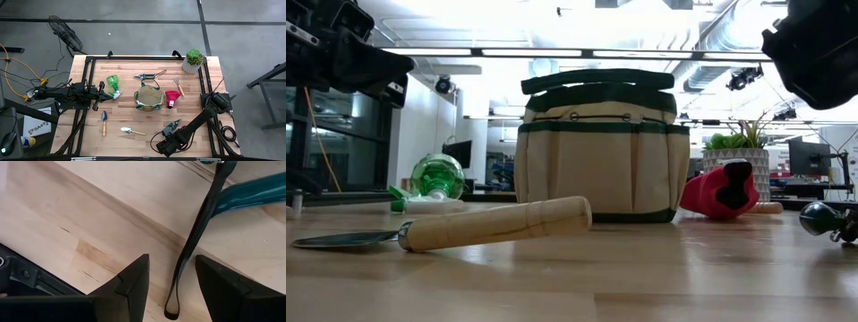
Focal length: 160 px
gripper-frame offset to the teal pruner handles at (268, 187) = right: 41mm / up: 49mm / back: 16mm
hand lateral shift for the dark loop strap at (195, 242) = right: 9mm
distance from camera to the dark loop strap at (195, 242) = 93mm
